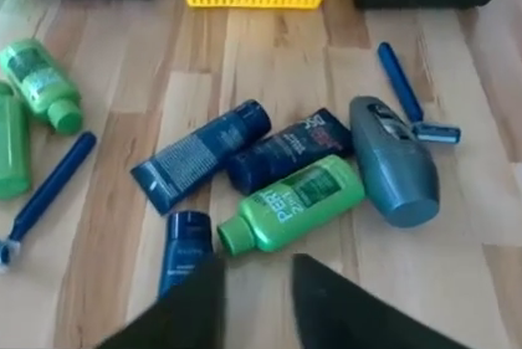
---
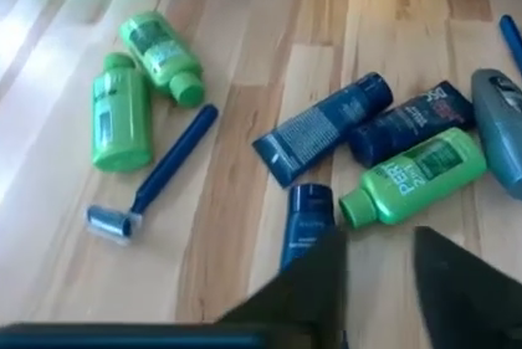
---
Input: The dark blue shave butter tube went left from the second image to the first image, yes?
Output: yes
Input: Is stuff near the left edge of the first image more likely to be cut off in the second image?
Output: no
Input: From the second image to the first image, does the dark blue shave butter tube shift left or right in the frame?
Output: left
